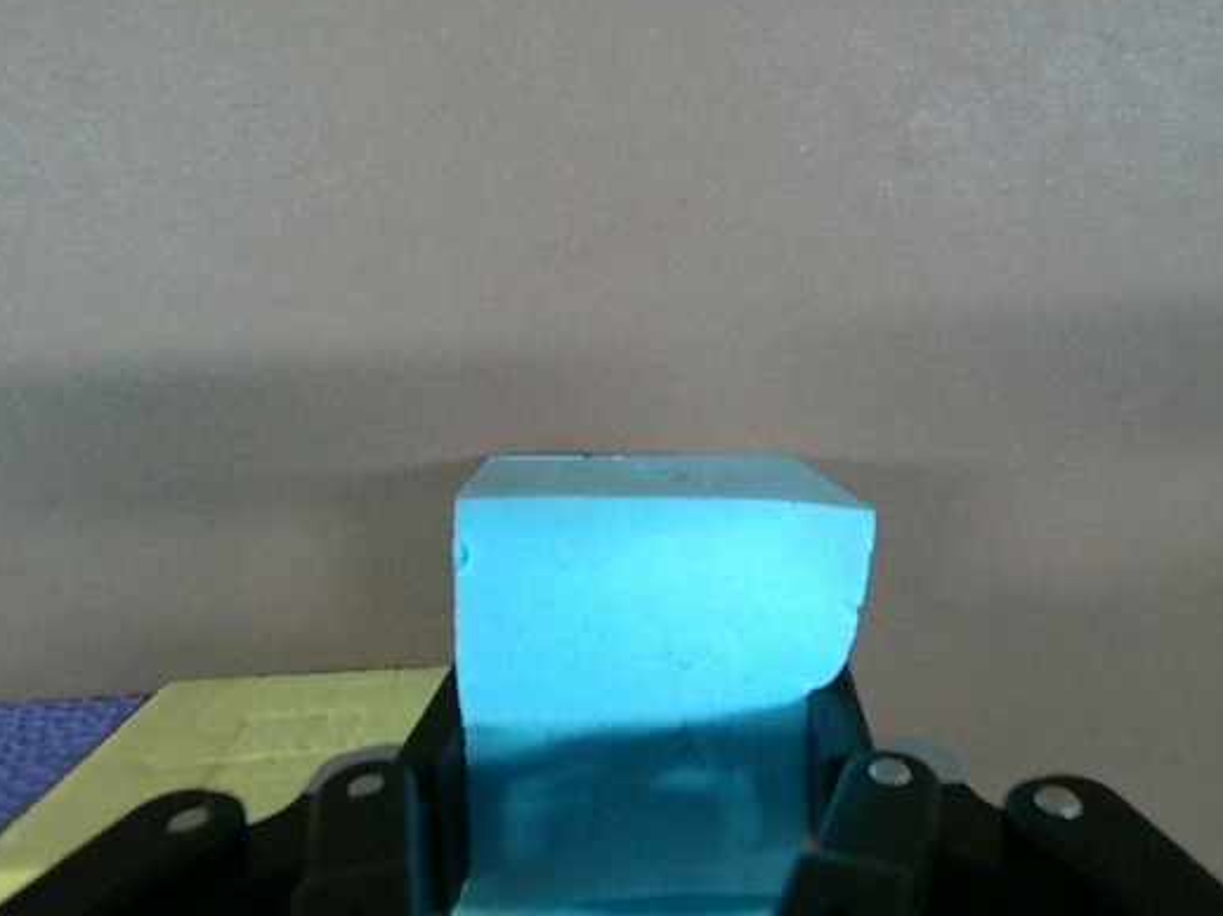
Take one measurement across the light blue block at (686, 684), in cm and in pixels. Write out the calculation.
Physical span ≈ 5.1 cm
Opposite edges: (459, 684), (820, 684)
Span in pixels = 820 - 459 = 361 px
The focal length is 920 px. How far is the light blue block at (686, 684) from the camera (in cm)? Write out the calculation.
Distance = focal length * physical span / span in pixels = 920 * 5.1 / 361 = 13.0 cm
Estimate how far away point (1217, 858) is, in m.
0.21
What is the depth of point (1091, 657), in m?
0.20
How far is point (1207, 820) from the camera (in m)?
0.21
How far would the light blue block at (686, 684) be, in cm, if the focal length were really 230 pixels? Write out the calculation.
Distance = focal length * physical span / span in pixels = 230 * 5.1 / 361 = 3.2 cm
